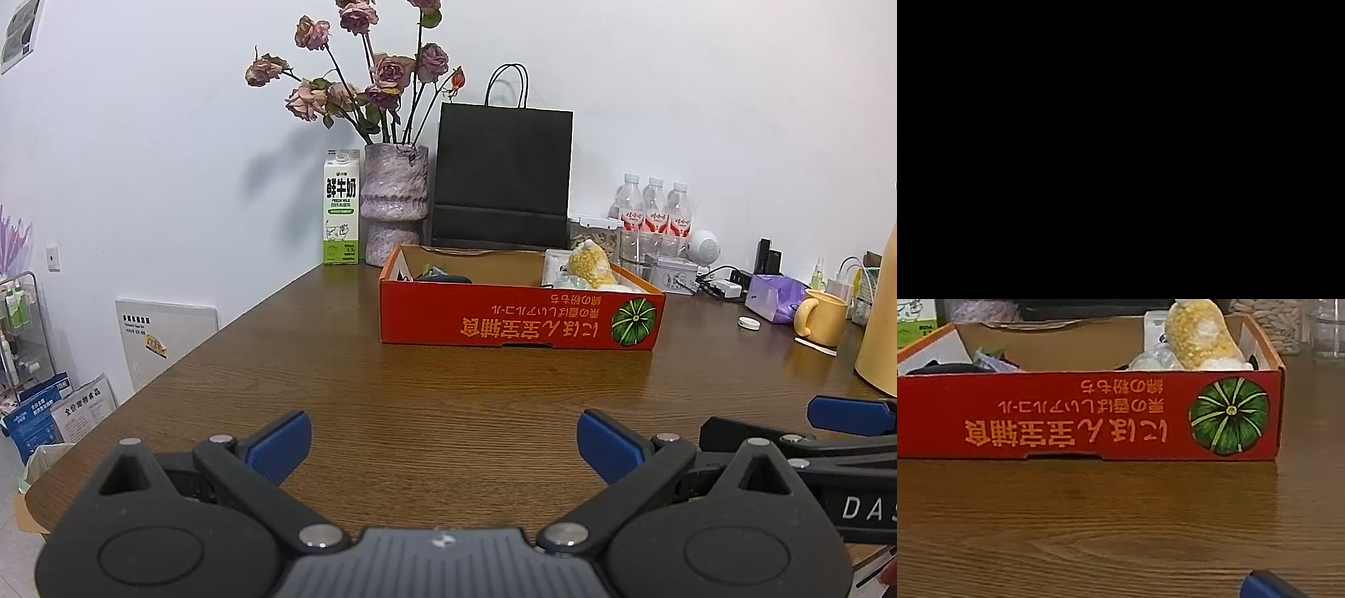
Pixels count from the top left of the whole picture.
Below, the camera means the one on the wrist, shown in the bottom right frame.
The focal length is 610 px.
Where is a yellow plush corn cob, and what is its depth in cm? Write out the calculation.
Location: (1200, 333)
Opposite edges: (1172, 354), (1226, 325)
Size in pixels = sqrt((1226 - 1172)**2 + (354 - 325)**2) = 61 px
Real size ~ 5.3 cm
Depth = focal length * real size / size in pixels = 610 * 5.3 / 61 = 53.0 cm
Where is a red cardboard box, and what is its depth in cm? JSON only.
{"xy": [1074, 418], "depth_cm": 45.4}
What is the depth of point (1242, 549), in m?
0.335
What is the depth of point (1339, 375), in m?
0.641
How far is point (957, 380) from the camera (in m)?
0.458
